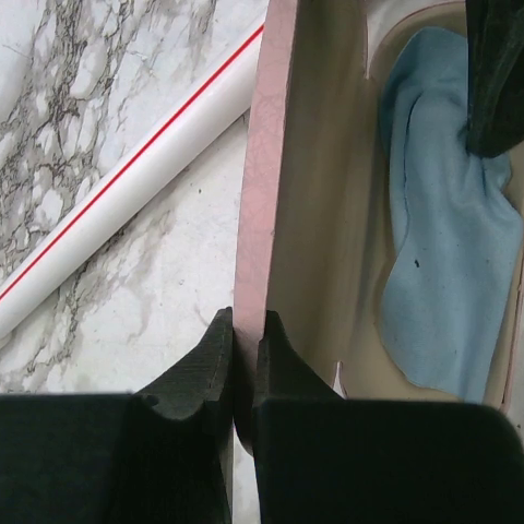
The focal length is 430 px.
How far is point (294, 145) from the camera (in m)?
0.117
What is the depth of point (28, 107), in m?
0.289
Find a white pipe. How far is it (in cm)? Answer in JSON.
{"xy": [217, 98], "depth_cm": 18.7}
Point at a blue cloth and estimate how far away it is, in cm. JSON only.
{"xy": [457, 229], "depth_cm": 14.9}
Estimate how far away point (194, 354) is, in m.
0.102
